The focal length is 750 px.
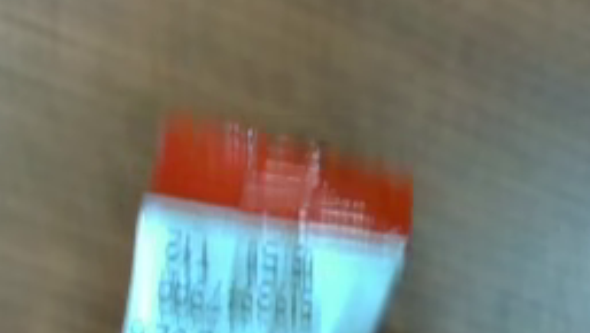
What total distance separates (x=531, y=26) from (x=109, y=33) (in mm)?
51

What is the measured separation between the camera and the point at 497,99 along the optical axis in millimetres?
94

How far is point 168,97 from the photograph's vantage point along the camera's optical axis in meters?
0.087

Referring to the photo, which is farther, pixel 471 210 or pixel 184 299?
pixel 471 210

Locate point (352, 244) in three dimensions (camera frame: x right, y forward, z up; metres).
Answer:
(0.006, 0.078, -0.008)

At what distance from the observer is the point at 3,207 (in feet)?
0.287

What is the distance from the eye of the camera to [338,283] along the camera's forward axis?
78 mm

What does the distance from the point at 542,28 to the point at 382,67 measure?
2.1 centimetres

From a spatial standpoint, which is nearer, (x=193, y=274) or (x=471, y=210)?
(x=193, y=274)

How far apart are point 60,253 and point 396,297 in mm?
43

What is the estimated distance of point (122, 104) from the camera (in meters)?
0.087

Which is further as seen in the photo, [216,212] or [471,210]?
[471,210]

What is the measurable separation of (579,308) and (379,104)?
41mm

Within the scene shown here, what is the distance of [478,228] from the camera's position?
9.8cm

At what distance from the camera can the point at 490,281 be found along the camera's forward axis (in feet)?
0.327

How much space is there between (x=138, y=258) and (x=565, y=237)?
57 millimetres

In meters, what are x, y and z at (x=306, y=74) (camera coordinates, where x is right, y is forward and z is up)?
(0.001, 0.089, 0.011)

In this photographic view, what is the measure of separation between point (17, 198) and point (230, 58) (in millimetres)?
30

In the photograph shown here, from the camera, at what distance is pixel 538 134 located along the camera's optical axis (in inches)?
3.77

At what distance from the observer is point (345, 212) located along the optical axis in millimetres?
78

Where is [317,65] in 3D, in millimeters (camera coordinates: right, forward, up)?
(3, 89, 12)
